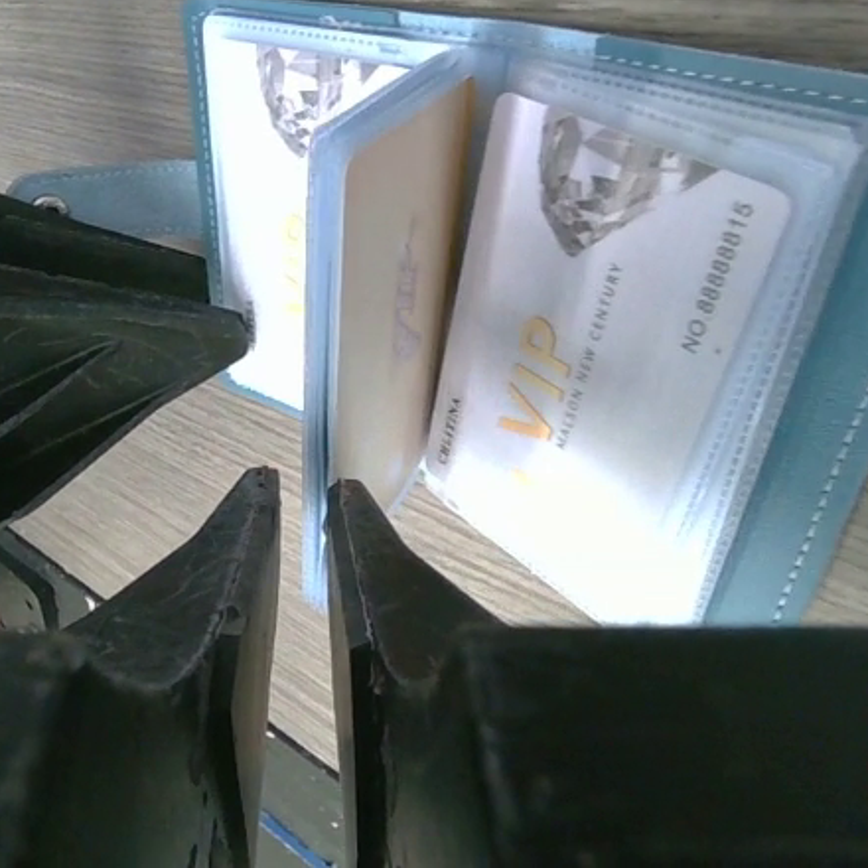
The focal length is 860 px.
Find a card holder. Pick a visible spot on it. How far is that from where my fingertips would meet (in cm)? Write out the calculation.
Where the fingertips would meet: at (300, 494), depth ≈ 14.9 cm
Card holder: at (618, 227), depth ≈ 12.3 cm
Ahead = object depth - fingertip depth = 12.3 - 14.9 = -2.6 cm
Right of the fingertips ≈ 4.6 cm
Down from the fingertips ≈ -4.1 cm
Total distance = sqrt(ahead^2 + right^2 + down^2) = sqrt((-2.6)^2 + 4.6^2 + (-4.1)^2) = 6.7 cm
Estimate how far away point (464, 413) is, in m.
0.153
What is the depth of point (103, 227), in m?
0.230
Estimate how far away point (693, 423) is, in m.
0.127
